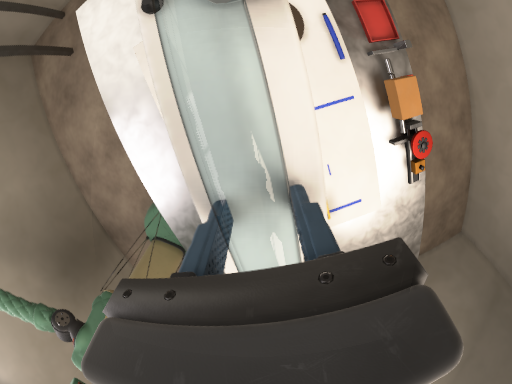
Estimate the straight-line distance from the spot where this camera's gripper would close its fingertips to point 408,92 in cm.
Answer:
59.5

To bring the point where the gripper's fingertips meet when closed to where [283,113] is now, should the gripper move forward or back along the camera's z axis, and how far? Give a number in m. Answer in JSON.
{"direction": "back", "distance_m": 0.029}

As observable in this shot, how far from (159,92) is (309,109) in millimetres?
98

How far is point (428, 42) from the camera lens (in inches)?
37.67

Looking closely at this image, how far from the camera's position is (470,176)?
1423 millimetres

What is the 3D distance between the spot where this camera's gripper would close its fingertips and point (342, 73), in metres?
0.564

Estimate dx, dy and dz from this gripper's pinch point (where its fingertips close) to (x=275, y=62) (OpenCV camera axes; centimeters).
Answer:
(0.9, -8.7, -4.3)

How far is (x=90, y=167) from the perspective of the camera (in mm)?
1495

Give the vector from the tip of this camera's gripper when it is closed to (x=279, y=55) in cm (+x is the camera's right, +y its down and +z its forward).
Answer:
(1.1, -9.1, -4.5)

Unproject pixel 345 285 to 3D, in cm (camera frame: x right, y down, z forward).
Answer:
(2.5, 2.6, 5.0)

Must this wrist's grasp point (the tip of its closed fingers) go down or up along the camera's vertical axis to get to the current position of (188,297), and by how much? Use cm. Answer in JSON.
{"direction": "down", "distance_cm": 2.5}

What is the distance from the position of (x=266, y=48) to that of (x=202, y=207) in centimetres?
11.9

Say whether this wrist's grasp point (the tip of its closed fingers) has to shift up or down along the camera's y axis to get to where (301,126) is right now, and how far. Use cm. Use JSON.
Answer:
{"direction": "up", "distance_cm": 5.1}

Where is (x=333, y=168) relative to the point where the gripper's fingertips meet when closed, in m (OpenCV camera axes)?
(0.247, -0.085, 0.489)

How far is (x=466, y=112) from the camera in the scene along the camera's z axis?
1155 millimetres

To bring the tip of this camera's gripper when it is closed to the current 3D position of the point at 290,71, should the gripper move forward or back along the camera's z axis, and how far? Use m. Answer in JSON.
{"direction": "back", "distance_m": 0.041}

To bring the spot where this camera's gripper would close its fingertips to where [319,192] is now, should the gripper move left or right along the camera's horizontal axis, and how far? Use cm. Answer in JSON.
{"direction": "right", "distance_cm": 4.3}

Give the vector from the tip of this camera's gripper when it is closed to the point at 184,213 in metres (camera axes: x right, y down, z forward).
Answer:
(-0.267, 0.071, 0.591)

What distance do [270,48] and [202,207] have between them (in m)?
0.120

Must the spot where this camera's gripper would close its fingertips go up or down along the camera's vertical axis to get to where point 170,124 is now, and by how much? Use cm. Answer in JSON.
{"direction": "up", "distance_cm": 5.4}
